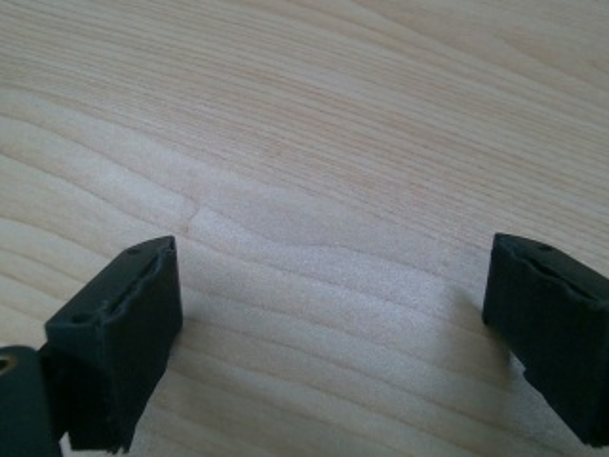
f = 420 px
### Where along the depth axis is the surface at (145, 39), counting from the camera in centimeters? Just the number.
15.6

### From this vantage point, how far off is the surface at (353, 193) in centimeters? Just the number.
12.3

### From this vantage point, how far off is the surface at (337, 318) in centimeters? Just the number.
10.5

